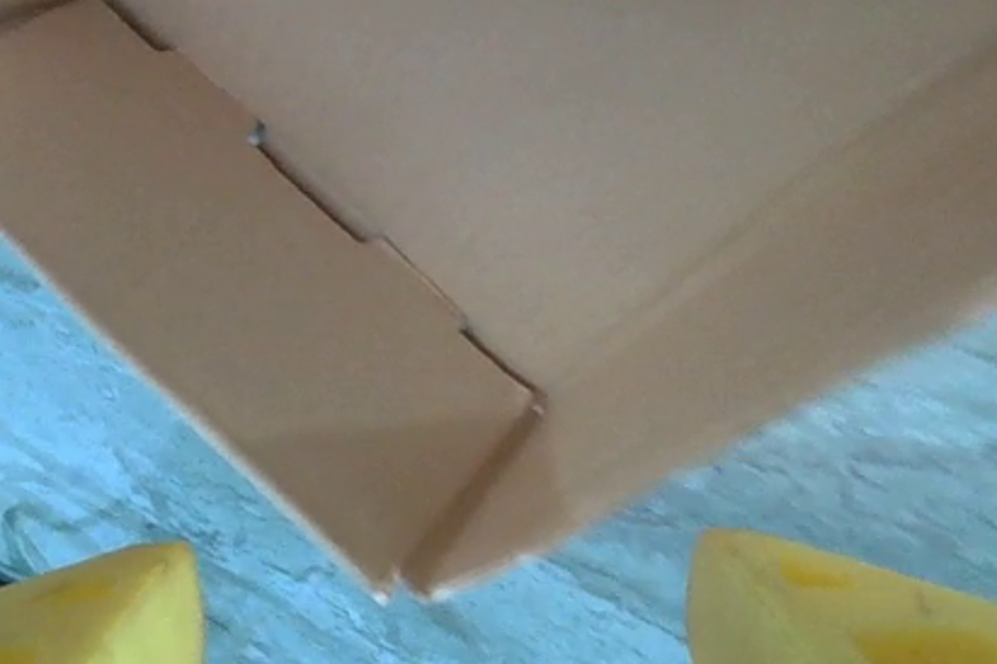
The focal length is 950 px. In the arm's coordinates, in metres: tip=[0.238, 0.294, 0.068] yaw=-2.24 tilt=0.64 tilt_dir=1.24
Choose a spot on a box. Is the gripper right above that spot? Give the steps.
Box: at (505, 59)
Going straight down, the gripper lands at: (662, 293)
Offset right in the image ≈ -0.025 m
Offset up in the image ≈ 0.029 m
Image right, in the arm's axes = (cos(yaw), sin(yaw)) = (cos(-2.24), sin(-2.24)) = (-0.620, -0.784)
Image up, in the arm's axes = (-sin(yaw), cos(yaw)) = (0.784, -0.620)
Move = offset right × image right + offset up × image up = -0.025 × (-0.620, -0.784) + 0.029 × (0.784, -0.620) = (0.038, 0.002) m
Goal = tip + move = (0.238, 0.294) + (0.038, 0.002) = (0.276, 0.296) m
Length of the move = √(0.038² + 0.002²) = 0.038 m
Lined up (within 0.02 m)? 0.038 ≥ 0.02, so no
